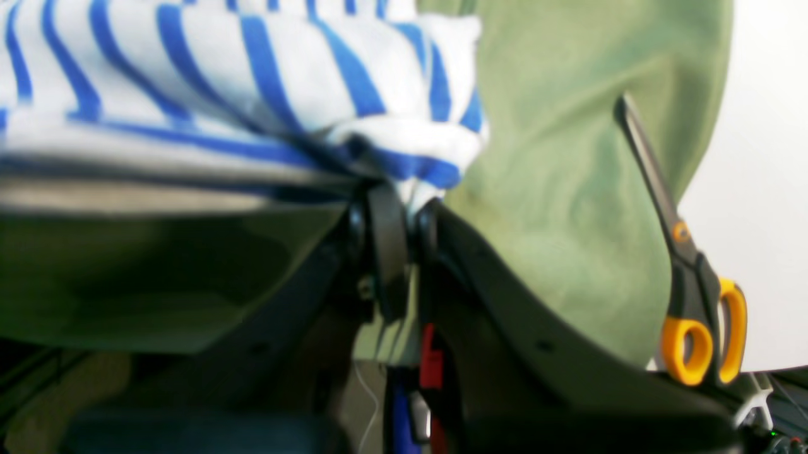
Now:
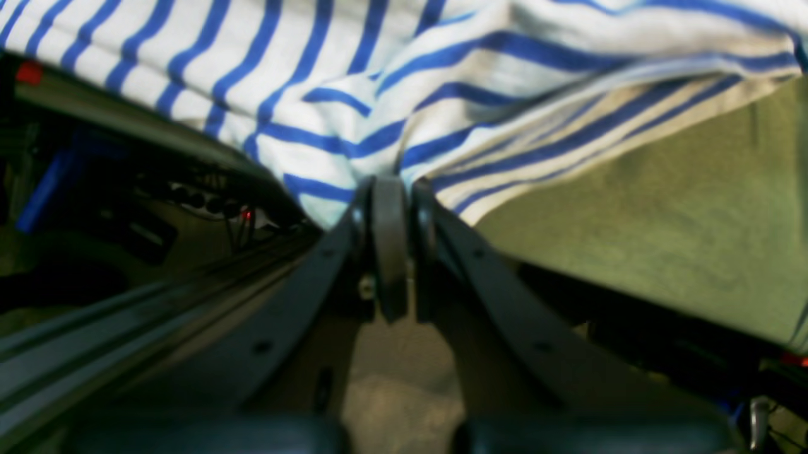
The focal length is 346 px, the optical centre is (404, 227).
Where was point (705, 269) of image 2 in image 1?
hidden
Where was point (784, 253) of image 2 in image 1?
hidden
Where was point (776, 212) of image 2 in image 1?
hidden
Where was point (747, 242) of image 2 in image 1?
hidden
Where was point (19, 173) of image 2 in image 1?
out of view
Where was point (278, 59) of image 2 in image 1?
out of view
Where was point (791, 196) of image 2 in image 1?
hidden
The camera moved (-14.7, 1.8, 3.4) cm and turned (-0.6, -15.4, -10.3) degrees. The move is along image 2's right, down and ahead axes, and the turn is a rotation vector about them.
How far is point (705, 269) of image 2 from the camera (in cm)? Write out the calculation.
Match in image 1: hidden, so can't triangulate
Depth by eye ≈ 14.1 cm
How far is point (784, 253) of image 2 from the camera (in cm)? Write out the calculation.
Match in image 1: hidden, so can't triangulate
Depth by eye ≈ 13.9 cm
